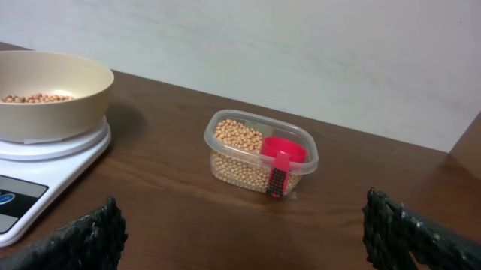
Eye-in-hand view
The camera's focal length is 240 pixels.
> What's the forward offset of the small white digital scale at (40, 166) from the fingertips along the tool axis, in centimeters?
16.4
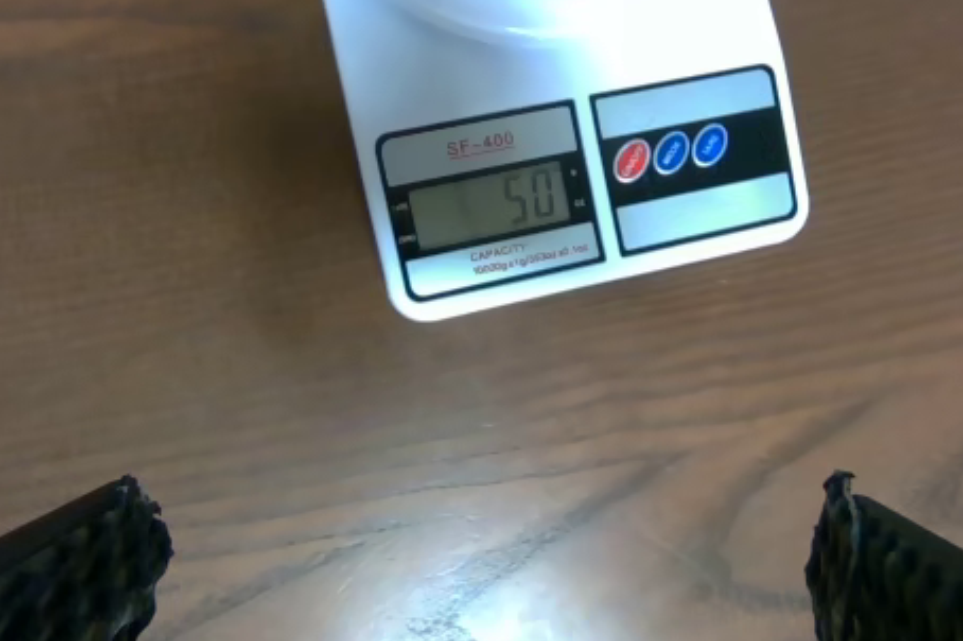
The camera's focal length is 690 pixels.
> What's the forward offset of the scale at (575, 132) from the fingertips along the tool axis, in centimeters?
15.8
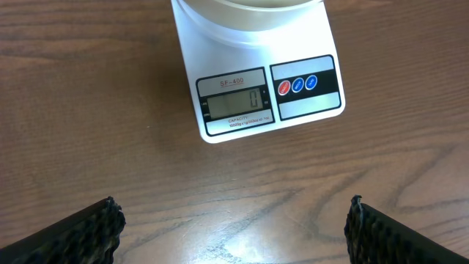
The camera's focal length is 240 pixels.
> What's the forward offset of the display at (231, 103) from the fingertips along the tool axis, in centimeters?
14.3
